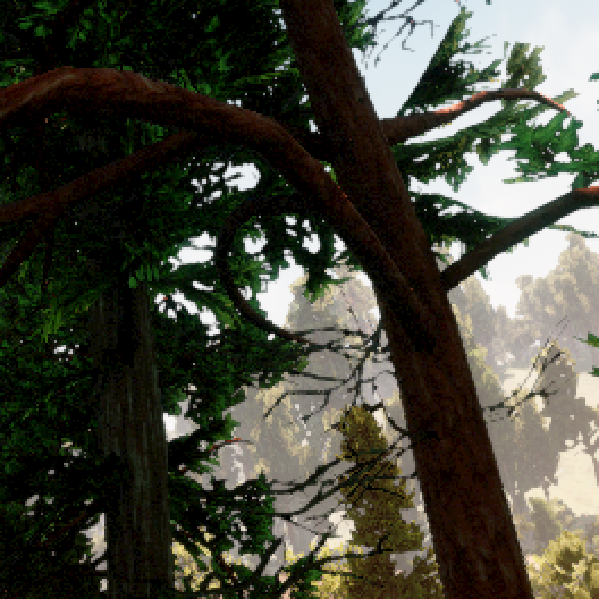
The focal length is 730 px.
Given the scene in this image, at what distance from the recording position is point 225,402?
20.4 m

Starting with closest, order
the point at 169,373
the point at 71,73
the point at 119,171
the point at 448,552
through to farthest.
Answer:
the point at 71,73 < the point at 119,171 < the point at 448,552 < the point at 169,373

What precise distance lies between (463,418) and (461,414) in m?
0.03

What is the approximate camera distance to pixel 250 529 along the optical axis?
66.2 feet

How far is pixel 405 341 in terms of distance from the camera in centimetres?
438

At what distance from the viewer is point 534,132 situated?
3.14 metres

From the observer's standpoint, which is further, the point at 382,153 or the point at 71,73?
the point at 382,153

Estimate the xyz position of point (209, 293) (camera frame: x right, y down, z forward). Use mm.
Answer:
(-1733, -155, 13285)

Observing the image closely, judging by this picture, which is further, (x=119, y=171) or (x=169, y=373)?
(x=169, y=373)

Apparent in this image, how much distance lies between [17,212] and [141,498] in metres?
10.8

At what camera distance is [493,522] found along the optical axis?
162 inches

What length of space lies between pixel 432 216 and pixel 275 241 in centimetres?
393

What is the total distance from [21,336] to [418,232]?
2323 cm

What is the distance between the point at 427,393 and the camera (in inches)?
169

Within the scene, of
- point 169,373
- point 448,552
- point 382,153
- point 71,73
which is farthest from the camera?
point 169,373

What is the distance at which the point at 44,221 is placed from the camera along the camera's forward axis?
3679mm

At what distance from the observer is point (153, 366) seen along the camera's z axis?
14511mm

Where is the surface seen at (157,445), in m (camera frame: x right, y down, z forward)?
(-2.81, 2.75, 13.96)

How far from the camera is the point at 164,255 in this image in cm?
631

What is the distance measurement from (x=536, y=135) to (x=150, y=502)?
38.8 feet

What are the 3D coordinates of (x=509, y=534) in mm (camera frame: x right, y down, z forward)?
(1074, 1224, 4180)

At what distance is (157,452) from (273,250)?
6.49 metres
